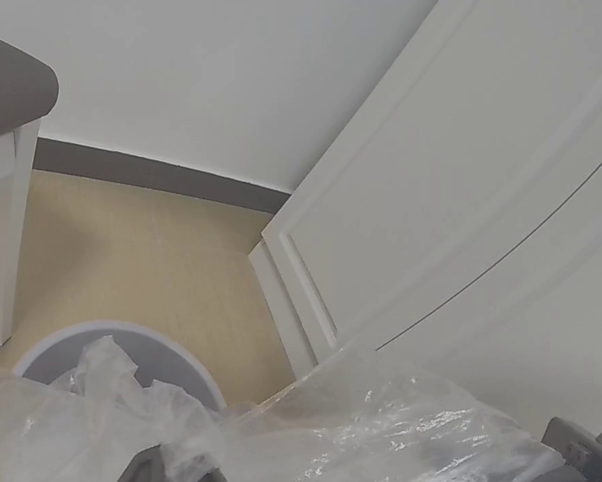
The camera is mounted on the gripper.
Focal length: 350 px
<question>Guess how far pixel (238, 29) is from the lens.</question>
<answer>Approximately 68.9 cm</answer>
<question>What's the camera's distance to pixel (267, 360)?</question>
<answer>Approximately 75.4 cm</answer>
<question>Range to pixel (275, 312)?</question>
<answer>Approximately 85.0 cm</answer>
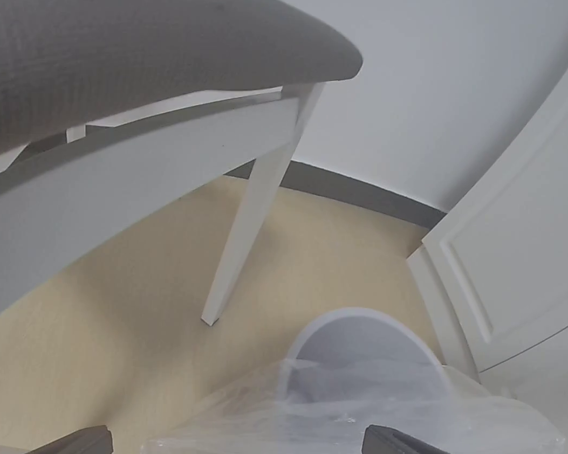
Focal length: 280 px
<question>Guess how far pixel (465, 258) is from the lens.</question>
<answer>Approximately 65.5 cm</answer>
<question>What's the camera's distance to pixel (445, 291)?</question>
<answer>Approximately 69.1 cm</answer>
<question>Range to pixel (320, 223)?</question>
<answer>Approximately 80.6 cm</answer>
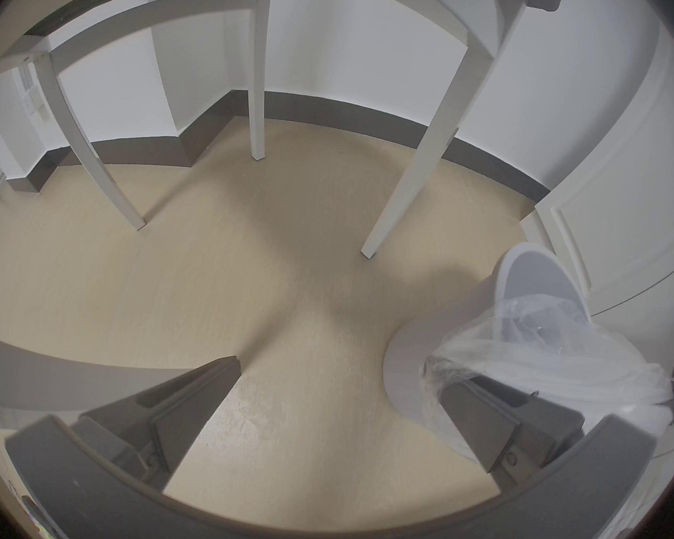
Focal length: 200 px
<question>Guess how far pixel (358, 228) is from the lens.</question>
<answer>Approximately 42.2 cm</answer>
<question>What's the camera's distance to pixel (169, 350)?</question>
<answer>Approximately 25.5 cm</answer>
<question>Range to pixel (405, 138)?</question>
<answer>Approximately 58.9 cm</answer>
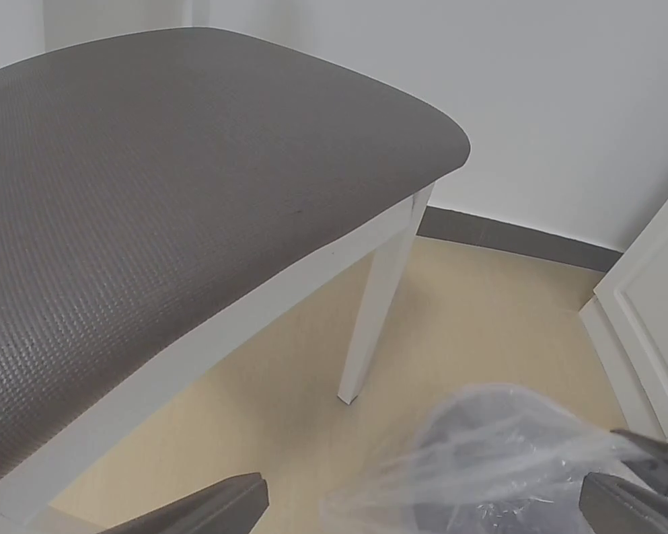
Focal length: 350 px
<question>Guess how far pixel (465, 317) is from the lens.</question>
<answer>Approximately 69.8 cm</answer>
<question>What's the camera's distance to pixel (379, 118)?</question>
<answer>Approximately 22.2 cm</answer>
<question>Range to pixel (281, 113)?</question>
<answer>Approximately 19.7 cm</answer>
